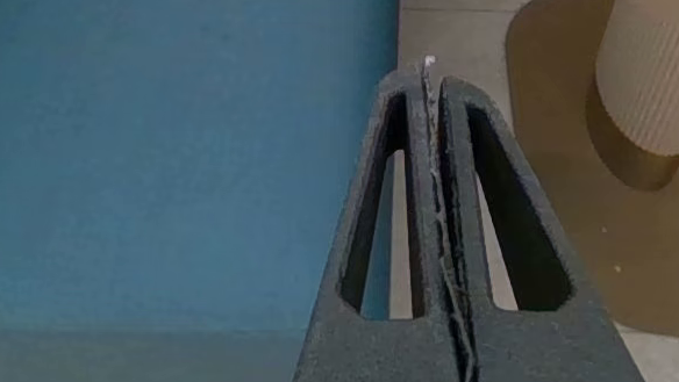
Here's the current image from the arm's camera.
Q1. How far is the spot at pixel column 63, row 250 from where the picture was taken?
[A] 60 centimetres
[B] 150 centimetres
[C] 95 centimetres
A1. [A]

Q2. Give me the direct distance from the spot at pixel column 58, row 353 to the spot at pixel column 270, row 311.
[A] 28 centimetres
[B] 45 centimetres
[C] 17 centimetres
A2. [C]

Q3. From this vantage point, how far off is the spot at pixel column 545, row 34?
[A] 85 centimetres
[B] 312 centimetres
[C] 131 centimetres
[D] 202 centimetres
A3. [C]

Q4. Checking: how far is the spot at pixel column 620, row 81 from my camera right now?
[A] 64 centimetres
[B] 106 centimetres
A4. [B]

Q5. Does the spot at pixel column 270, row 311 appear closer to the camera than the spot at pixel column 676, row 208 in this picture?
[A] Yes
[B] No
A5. [A]

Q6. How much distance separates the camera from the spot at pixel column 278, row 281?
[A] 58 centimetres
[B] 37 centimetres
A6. [A]

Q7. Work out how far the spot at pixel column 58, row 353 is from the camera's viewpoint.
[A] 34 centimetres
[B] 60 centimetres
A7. [B]

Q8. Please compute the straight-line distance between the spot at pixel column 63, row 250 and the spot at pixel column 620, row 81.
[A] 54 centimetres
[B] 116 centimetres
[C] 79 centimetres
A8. [C]

